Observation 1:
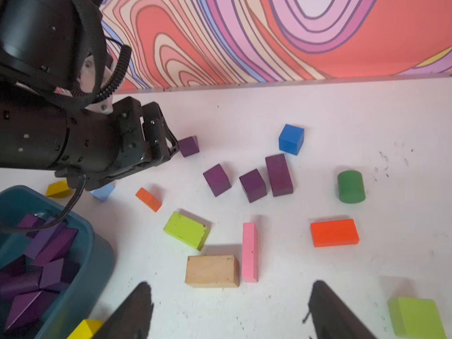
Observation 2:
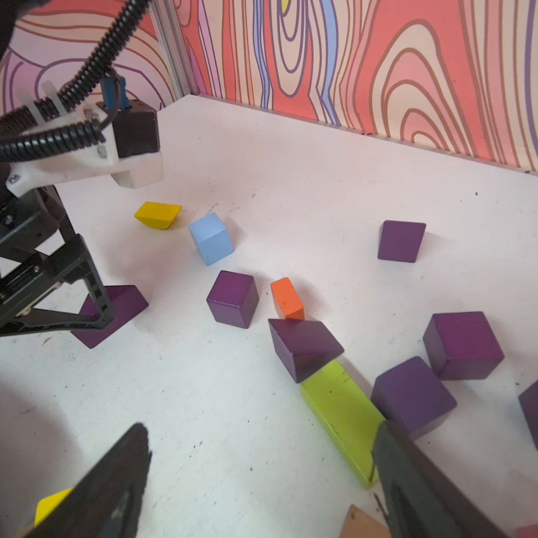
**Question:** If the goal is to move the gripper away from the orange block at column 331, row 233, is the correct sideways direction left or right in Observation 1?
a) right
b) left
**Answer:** b

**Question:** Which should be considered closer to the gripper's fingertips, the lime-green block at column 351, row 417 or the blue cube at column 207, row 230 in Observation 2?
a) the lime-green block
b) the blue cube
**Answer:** a

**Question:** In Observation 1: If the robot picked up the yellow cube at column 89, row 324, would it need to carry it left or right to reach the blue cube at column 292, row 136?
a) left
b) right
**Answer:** b

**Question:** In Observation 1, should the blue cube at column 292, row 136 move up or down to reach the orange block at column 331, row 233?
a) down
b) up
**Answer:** a

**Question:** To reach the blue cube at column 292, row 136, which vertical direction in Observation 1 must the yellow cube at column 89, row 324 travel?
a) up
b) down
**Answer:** a

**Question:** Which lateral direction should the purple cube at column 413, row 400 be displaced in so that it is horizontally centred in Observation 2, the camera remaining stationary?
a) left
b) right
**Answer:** a

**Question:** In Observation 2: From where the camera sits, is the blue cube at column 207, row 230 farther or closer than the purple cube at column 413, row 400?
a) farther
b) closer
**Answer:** a

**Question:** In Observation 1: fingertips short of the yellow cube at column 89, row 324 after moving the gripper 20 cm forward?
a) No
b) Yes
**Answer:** a

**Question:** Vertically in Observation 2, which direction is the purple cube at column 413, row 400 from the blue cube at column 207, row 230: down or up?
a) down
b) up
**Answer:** a

